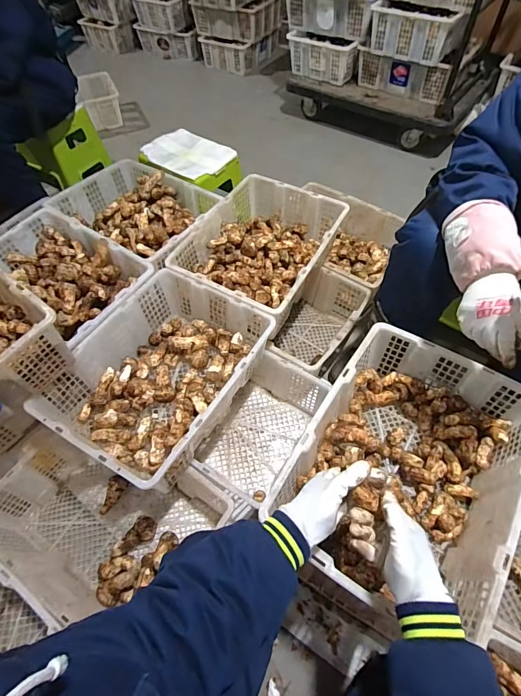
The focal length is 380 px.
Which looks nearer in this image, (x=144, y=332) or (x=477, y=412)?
(x=477, y=412)

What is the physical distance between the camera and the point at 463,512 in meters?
0.724

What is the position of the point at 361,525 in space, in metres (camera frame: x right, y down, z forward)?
(0.136, 0.241, 0.514)

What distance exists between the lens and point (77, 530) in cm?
96.0

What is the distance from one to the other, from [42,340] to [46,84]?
4.153ft

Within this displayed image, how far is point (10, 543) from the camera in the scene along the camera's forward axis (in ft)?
3.025

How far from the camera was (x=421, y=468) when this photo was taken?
76.7cm

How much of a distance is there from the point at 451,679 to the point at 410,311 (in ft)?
2.107

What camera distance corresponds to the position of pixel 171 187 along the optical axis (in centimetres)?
129.7

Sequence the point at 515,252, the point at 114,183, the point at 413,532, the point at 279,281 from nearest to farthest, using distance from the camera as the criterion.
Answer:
the point at 413,532 → the point at 515,252 → the point at 279,281 → the point at 114,183

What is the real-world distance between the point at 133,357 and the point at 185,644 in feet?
2.505

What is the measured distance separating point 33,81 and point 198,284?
110.3 centimetres

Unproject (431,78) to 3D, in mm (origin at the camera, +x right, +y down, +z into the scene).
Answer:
(799, -1262, 1770)

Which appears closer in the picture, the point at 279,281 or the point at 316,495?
the point at 316,495

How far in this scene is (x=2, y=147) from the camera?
138.2 centimetres

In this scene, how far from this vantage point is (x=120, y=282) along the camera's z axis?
1100 millimetres

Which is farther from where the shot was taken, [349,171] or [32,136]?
[349,171]

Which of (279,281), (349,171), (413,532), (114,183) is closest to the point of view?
(413,532)

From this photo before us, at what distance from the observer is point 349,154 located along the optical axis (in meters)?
1.797

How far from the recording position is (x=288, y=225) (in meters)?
1.252

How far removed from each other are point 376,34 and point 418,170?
611mm

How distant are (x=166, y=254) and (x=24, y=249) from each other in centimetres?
47.7

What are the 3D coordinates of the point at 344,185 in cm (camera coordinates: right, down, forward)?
(40.6, -78.0, 182.1)
